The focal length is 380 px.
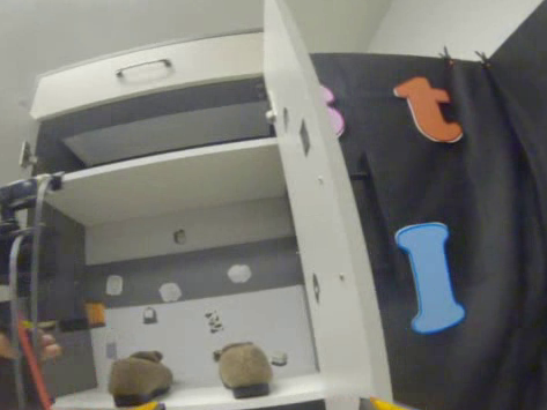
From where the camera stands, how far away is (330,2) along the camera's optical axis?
6.613 feet

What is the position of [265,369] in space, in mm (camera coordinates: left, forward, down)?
(10, 477, 262)

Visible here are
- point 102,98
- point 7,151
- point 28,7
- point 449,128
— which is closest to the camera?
point 7,151

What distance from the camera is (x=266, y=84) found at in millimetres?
700

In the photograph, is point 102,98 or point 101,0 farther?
point 101,0

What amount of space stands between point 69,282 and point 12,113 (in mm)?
421

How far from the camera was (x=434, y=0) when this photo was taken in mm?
1575

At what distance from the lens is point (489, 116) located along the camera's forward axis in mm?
1063

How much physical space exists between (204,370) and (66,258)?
16.22 inches

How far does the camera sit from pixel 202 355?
2.364ft

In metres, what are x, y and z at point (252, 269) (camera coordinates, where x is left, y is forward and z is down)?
(0.046, 0.806, 0.162)

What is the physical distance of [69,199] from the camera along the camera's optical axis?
694 millimetres

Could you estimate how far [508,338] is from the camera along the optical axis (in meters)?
0.821

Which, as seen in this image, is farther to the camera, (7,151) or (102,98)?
(102,98)

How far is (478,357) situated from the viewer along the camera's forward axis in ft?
2.633

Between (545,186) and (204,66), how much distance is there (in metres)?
1.026

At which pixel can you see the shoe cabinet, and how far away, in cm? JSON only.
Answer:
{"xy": [148, 72], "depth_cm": 69.8}

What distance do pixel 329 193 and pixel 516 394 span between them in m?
1.016
